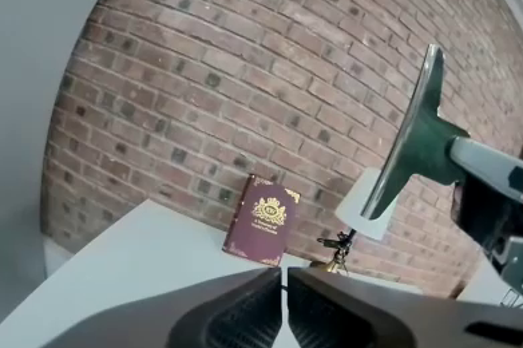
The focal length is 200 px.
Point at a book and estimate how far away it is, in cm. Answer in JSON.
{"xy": [265, 213], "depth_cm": 54.0}
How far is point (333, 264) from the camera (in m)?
0.58
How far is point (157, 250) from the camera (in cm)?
39.3
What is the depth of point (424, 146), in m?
0.16
